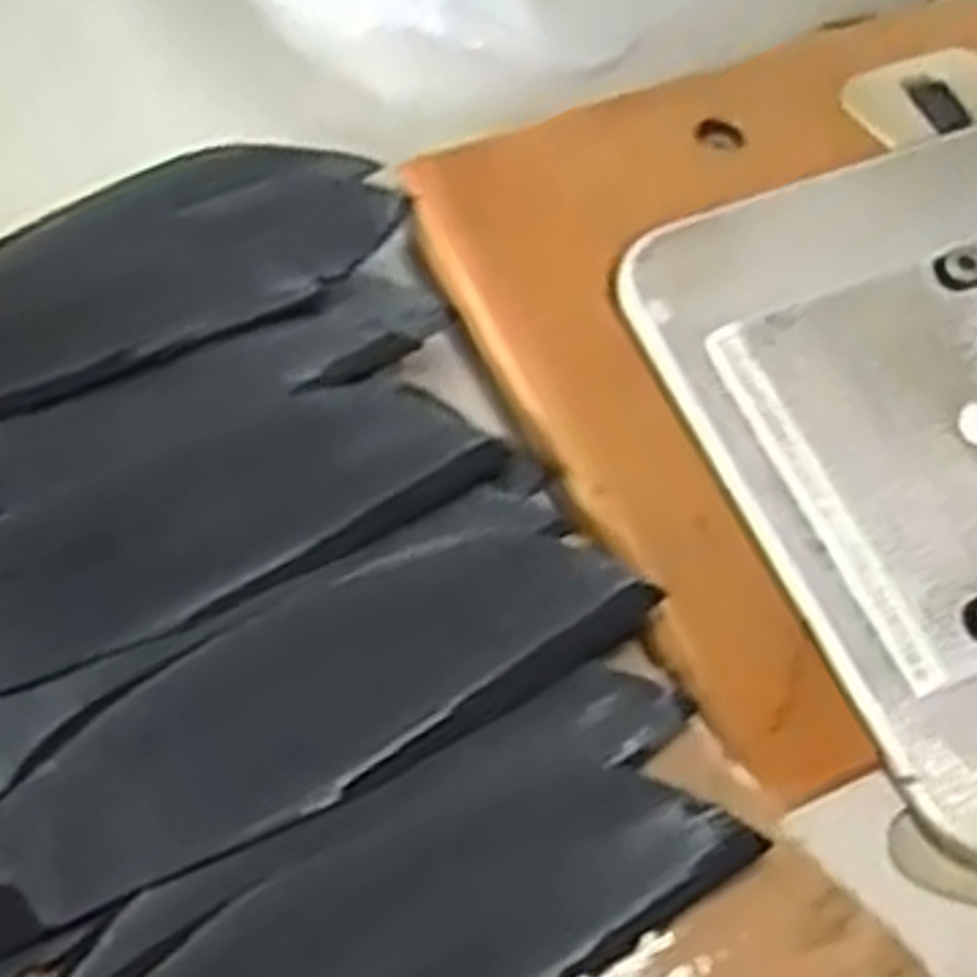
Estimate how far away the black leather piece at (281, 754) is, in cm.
33.7
